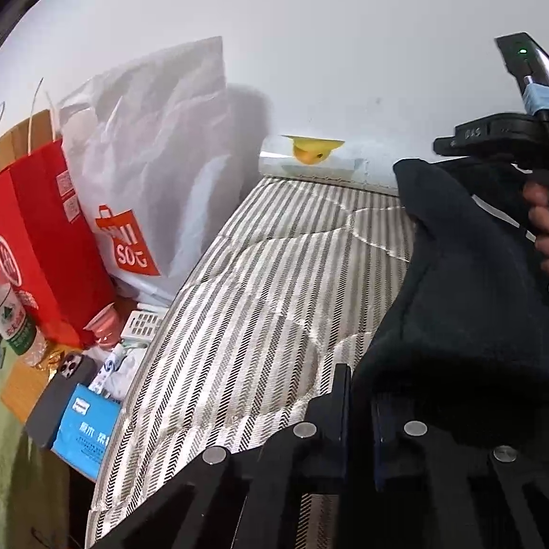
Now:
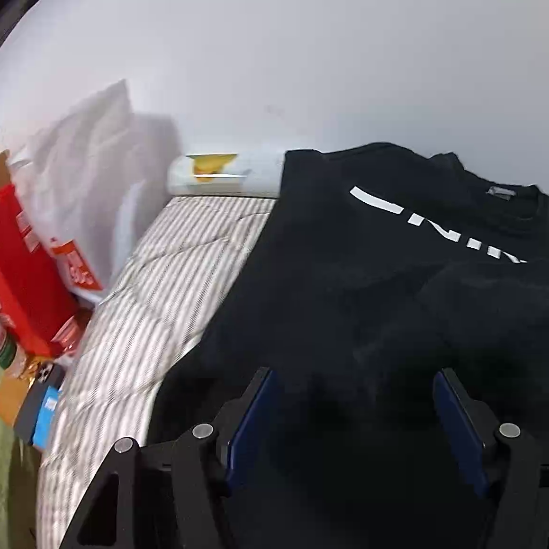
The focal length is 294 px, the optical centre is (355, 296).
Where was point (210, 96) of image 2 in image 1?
[313, 76]
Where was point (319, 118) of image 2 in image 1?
[428, 119]
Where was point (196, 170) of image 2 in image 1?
[297, 151]
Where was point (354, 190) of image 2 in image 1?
[475, 197]
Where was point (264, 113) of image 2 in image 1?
[372, 104]
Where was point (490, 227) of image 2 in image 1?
out of view
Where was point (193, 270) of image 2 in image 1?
[318, 259]
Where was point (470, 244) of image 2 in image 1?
out of view
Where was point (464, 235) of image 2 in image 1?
out of view
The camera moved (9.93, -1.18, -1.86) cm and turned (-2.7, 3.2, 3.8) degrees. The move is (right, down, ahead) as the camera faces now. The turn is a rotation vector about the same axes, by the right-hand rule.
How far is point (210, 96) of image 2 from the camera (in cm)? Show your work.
Same point in image 1: (313, 76)
Lens distortion: too large to triangulate
Depth by eye ≈ 26.6 cm
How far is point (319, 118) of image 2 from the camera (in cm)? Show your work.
Same point in image 1: (428, 119)
Lens distortion: too large to triangulate
Depth by eye ≈ 30.5 cm
